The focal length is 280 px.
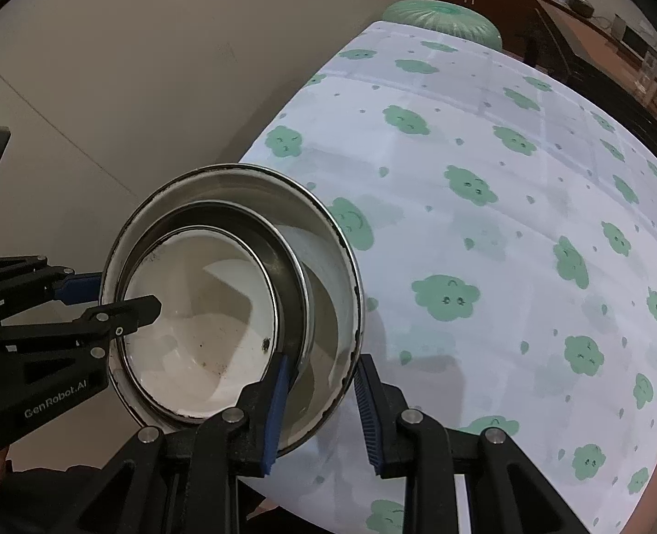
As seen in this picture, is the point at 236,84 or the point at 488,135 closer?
the point at 488,135

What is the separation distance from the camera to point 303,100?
0.370 metres

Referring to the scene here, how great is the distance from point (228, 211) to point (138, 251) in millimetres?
66

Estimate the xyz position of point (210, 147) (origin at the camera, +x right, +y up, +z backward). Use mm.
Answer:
(-275, 287, -585)

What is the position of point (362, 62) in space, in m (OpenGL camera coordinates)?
(0.061, 0.351, -0.389)

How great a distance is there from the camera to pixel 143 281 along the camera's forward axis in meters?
0.150

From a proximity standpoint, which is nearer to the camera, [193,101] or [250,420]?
[250,420]

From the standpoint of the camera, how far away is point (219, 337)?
17.1 cm

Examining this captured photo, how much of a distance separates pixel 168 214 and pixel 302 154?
0.223 metres

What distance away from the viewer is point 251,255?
0.140m

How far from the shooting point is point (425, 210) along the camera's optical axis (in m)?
0.283

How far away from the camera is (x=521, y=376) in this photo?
21.4 cm

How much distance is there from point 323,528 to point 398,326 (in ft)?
0.700

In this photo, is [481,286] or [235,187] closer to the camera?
[235,187]

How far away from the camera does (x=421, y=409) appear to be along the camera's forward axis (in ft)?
0.724

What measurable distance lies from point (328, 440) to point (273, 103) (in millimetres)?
824

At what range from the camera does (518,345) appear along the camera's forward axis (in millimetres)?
224
